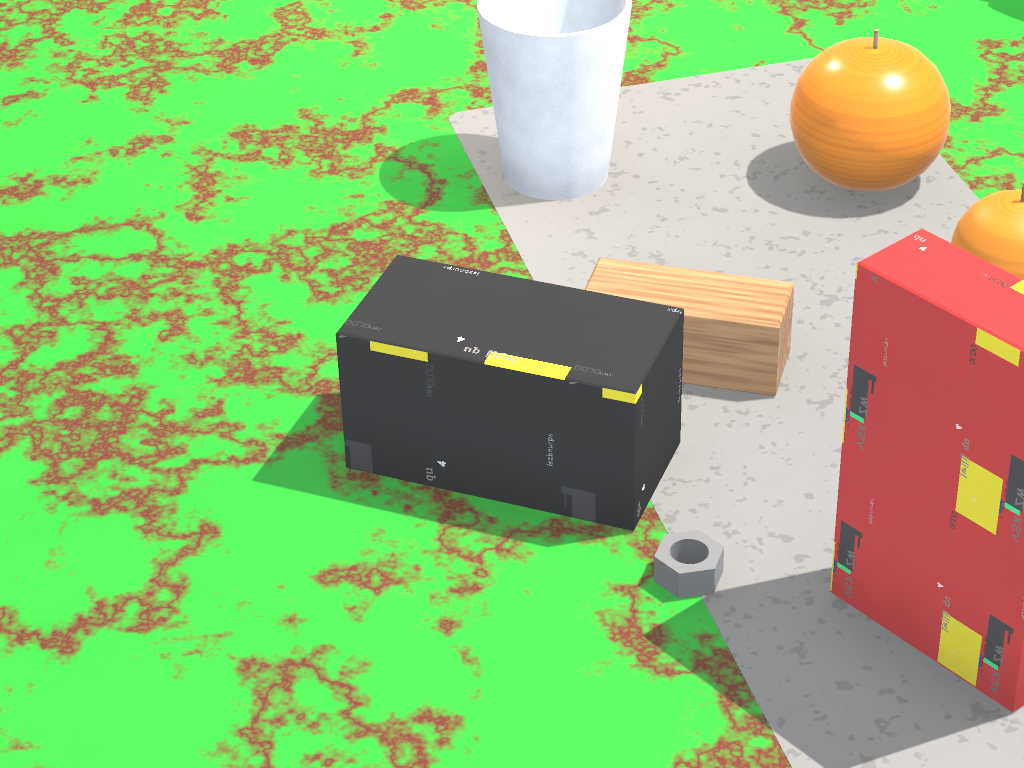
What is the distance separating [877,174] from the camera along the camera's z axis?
3.768ft

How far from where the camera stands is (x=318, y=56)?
4.338ft

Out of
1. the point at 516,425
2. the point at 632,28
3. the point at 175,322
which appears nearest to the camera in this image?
the point at 516,425

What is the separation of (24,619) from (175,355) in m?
0.192

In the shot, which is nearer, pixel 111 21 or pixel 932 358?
pixel 932 358

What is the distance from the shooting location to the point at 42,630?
0.914 m

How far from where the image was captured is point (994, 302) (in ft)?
2.642

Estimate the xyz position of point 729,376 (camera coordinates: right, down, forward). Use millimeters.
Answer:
(100, -3, 1034)

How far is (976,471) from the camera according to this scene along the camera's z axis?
824 mm

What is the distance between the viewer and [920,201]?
1173 millimetres

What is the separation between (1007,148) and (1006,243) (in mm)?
184

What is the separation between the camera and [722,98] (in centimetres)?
126.9

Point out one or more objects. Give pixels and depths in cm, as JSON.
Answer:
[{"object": "box", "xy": [512, 389], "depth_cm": 93.7}, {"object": "cup", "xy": [555, 90], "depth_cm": 113.6}]

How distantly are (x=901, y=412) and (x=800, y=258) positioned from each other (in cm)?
29.7

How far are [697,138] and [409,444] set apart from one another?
13.25 inches

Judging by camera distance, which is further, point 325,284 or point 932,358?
point 325,284

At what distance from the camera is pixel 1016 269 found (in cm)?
104.8

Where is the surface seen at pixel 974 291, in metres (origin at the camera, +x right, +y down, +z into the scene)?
(0.167, -0.033, 0.811)
